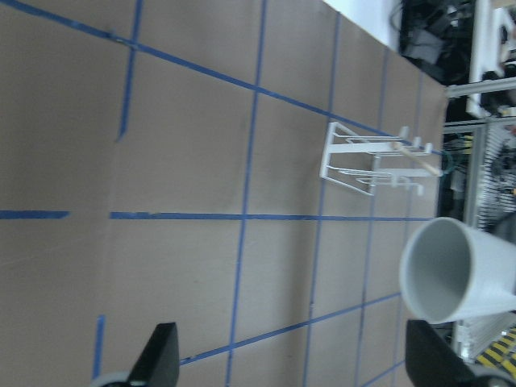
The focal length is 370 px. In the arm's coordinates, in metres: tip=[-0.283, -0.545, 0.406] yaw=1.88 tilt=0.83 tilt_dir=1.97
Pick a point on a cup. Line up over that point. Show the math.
Cup: pixel (457, 269)
Spot straight below the gripper: (16, 237)
Offset right in the image ~ 0.271 m
Offset up in the image ~ -0.030 m
Image right, in the arm's axes = (cos(yaw), sin(yaw)) = (cos(1.88), sin(1.88)) = (-0.304, 0.953)
Image up, in the arm's axes = (-sin(yaw), cos(yaw)) = (-0.953, -0.304)
Move = offset right * image right + offset up * image up = 0.271 * (-0.304, 0.953) + (-0.030) * (-0.953, -0.304) = (-0.054, 0.267) m
Target = tip + move = (-0.283, -0.545) + (-0.054, 0.267) = (-0.337, -0.278) m
Distance to move = sqrt((-0.054)**2 + 0.267**2) = 0.272 m
Lined up before the move (within 0.02 m)? 0.272 >= 0.02, so no
